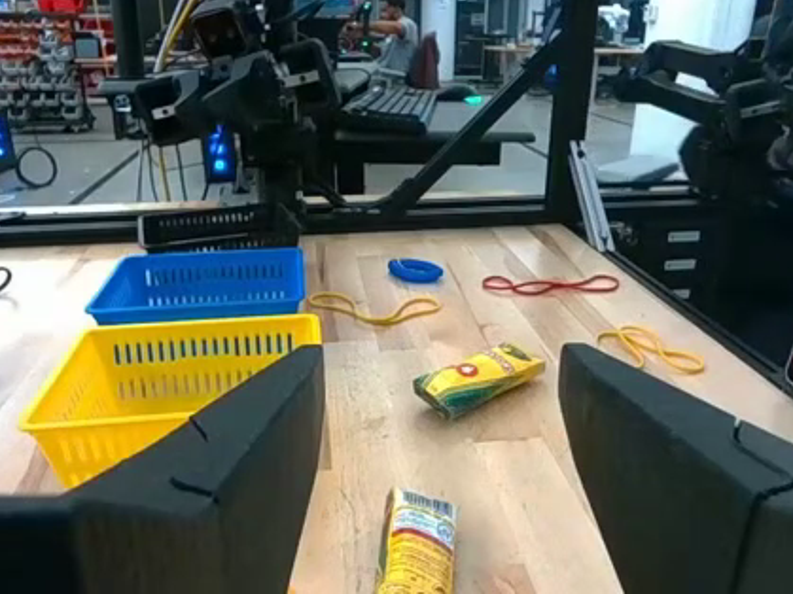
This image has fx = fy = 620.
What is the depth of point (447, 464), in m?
0.36
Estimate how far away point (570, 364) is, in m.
0.10
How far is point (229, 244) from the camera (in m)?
0.68
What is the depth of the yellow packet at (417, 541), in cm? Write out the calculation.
Real span ≈ 3.2 cm
Edges: (382, 540), (452, 542)
Span in pixels = √((452 − 382)² + (542 − 540)²) = 70 px
Distance from the camera = focal length × real span / span in pixels = 620 × 3.2 / 70 = 28.3 cm
